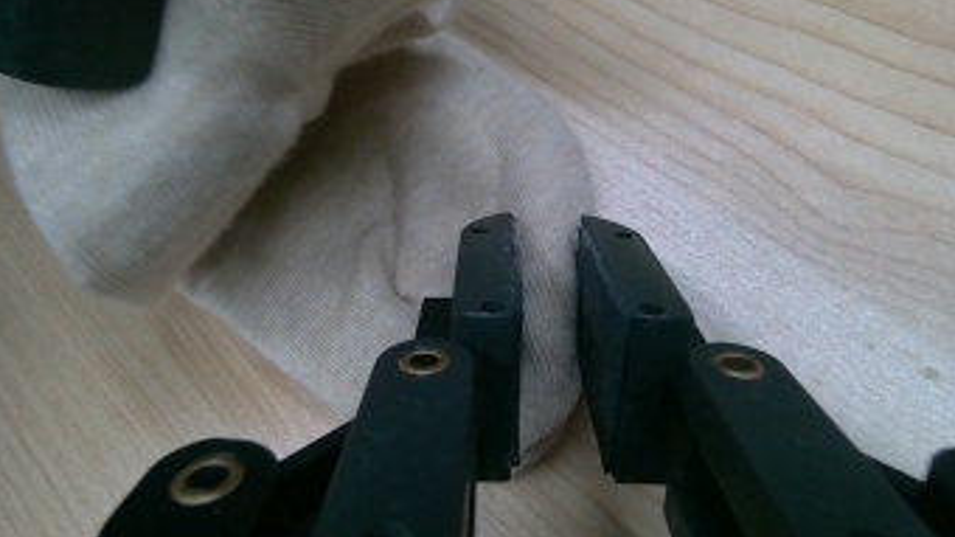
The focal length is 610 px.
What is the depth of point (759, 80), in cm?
12.7
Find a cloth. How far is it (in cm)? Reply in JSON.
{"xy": [192, 184], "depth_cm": 7.3}
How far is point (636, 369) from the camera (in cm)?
7.2
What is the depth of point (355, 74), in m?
0.13
